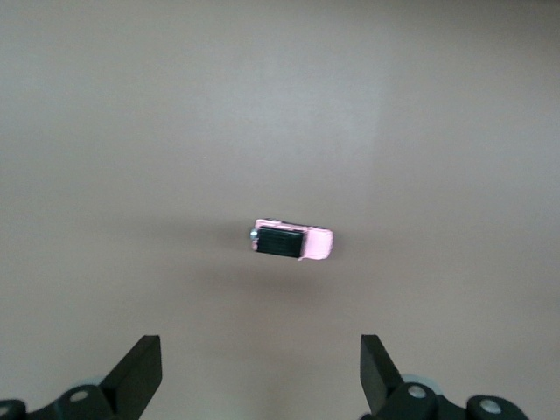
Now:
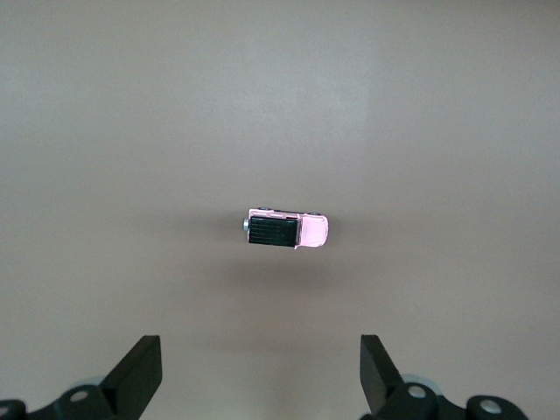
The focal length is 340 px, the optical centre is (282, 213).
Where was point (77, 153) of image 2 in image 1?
[89, 153]
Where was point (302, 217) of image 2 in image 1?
[308, 230]
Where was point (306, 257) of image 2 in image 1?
[309, 269]
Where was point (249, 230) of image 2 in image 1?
[257, 240]
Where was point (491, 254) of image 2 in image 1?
[481, 274]
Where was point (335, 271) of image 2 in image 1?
[335, 283]
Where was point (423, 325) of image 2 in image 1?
[415, 338]
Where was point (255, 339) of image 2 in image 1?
[253, 347]
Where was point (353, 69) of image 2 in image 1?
[364, 93]
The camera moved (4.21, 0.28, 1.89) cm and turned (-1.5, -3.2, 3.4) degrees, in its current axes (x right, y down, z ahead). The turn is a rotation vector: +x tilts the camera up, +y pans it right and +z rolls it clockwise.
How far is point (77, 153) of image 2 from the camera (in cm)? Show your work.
In image 1: (89, 153)
Lens distortion: small
With the camera's turn undone = (89, 153) rotated by (1.5, 3.2, -3.4) degrees = (109, 156)
Parallax in x = 109 - 77 = 32 px
Pixels from centre = 109 - 282 = -173 px
Depth = (focal length * move right - pixels from centre * move ahead) / parallax = (340 * 4.21 - (-173) * 1.89) / 32 = (1431.4 - (-326.97)) / 32 = 1758.37 / 32 = 54.9 cm
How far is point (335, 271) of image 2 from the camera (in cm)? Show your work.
In image 1: (335, 283)
Lens distortion: small
With the camera's turn undone = (335, 283) rotated by (1.5, 3.2, -3.4) degrees = (358, 271)
Parallax in x = 358 - 335 = 23 px
Pixels from centre = 358 - 282 = 76 px
Depth = (focal length * move right - pixels from centre * move ahead) / parallax = (340 * 4.21 - 76 * 1.89) / 23 = (1431.4 - 143.64) / 23 = 1287.76 / 23 = 56.0 cm
